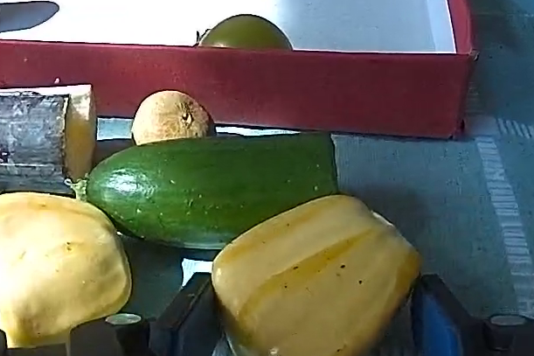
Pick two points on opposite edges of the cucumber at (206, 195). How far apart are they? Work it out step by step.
Real size ≈ 3.1 cm
Edges: (203, 138), (209, 248)
Size in the image = √((209 - 203)² + (248 - 138)²) = 110 px
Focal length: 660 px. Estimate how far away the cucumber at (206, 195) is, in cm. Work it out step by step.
Distance from the camera = focal length · real size / size in the image = 660 · 3.1 / 110 = 18.6 cm
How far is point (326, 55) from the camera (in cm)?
21.8
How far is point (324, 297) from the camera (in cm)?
12.5
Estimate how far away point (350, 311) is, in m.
0.125
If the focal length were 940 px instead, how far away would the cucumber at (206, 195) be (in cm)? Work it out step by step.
Distance from the camera = focal length · real size / size in the image = 940 · 3.1 / 110 = 26.5 cm
